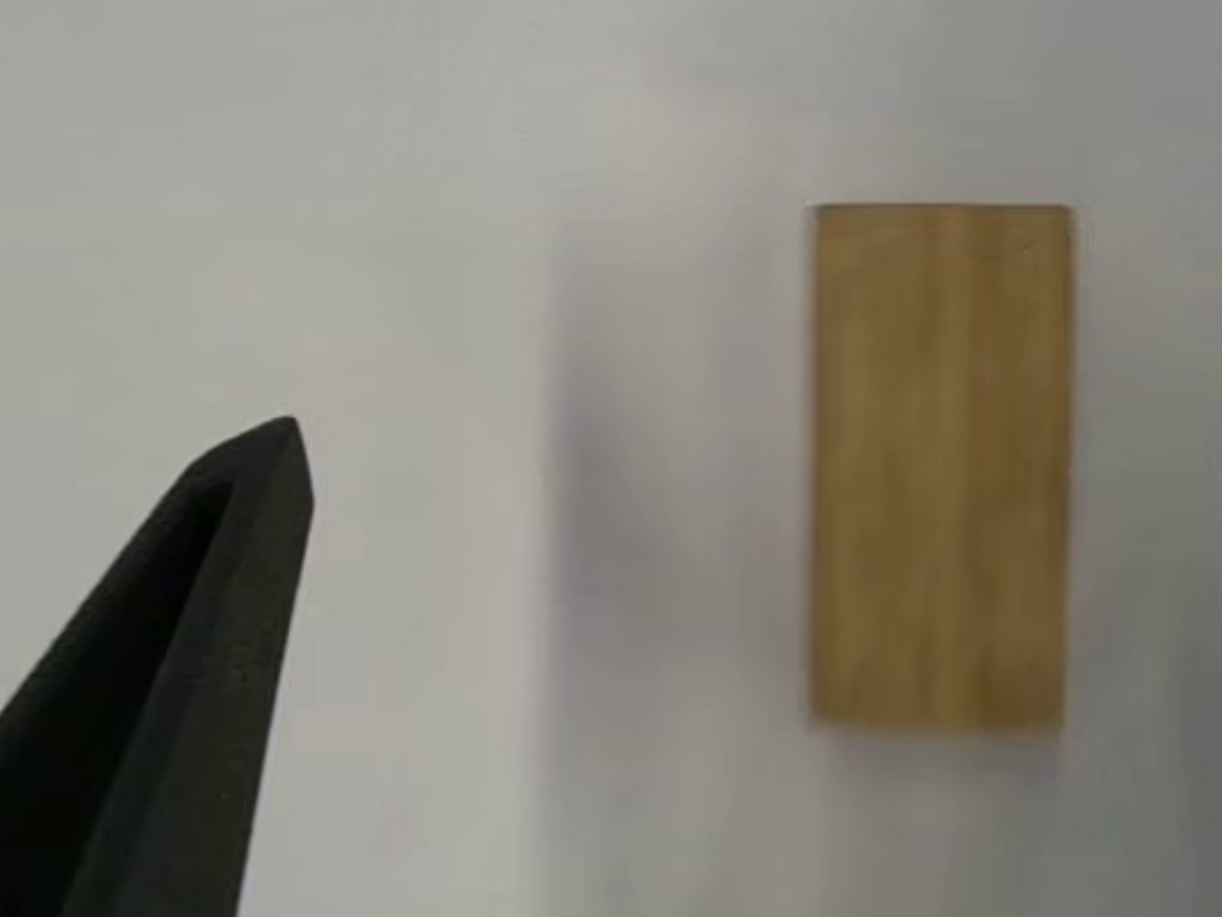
would the wooden block at x=938, y=277 be more than 1.5 cm across
Yes or no?
Answer: yes
What does the wooden block at x=938, y=277 measure lengthwise?
Answer: roughly 5.6 cm
